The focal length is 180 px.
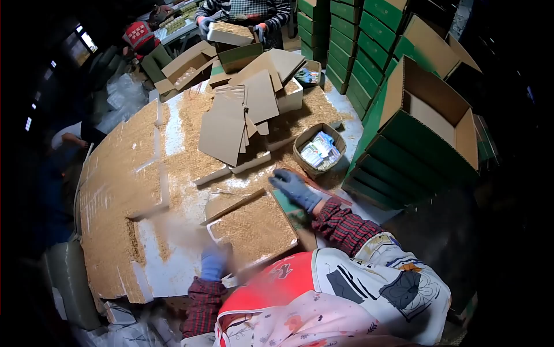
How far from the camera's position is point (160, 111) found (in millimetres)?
930

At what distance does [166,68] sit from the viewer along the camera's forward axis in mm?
1361

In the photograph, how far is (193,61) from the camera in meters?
1.44

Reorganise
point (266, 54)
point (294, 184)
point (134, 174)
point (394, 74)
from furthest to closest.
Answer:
1. point (134, 174)
2. point (266, 54)
3. point (294, 184)
4. point (394, 74)

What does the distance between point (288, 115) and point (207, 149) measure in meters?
0.40

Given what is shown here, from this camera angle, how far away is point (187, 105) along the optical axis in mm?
943

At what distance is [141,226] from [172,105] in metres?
0.79

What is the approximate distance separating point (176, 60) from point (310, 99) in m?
1.56

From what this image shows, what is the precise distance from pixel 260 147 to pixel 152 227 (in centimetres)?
70.4

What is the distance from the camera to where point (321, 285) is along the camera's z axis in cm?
23.3

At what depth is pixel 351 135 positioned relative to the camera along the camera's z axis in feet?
2.61

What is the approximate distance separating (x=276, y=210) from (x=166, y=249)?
606 mm

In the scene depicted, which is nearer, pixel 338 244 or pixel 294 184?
pixel 338 244

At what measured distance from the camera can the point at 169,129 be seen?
0.92 meters

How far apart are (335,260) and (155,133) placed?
1063mm

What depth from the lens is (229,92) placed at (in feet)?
2.16

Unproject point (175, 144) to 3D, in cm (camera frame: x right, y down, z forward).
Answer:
(-54.8, -16.0, 87.6)

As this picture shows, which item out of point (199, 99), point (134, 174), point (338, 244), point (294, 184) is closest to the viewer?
point (338, 244)

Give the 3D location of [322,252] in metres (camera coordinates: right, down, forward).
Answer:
(0.101, 0.164, 0.331)

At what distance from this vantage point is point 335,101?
85.6 centimetres

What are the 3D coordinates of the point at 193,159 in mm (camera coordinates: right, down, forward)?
(-359, -62, 741)

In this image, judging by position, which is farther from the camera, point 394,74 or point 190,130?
point 190,130
